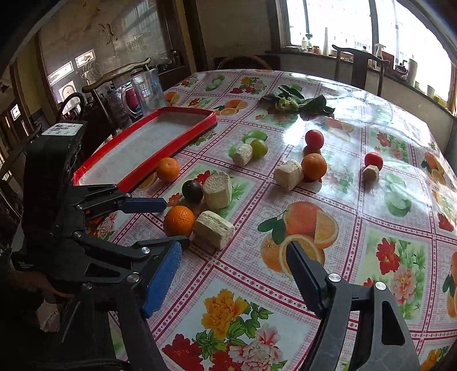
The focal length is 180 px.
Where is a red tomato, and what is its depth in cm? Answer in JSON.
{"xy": [313, 138], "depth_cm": 23.9}
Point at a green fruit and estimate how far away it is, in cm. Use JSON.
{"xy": [259, 146], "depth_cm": 24.0}
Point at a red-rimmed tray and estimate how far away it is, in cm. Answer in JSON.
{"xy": [126, 160], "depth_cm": 31.0}
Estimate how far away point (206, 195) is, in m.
0.189
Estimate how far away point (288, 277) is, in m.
0.141
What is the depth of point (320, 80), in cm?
38.0
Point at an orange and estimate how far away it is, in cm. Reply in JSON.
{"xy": [180, 219], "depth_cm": 16.3}
